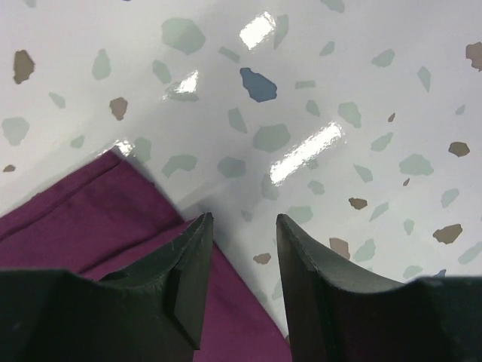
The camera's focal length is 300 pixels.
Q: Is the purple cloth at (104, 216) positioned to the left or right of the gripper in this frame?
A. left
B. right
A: A.
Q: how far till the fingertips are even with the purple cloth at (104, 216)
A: 0.011 m.
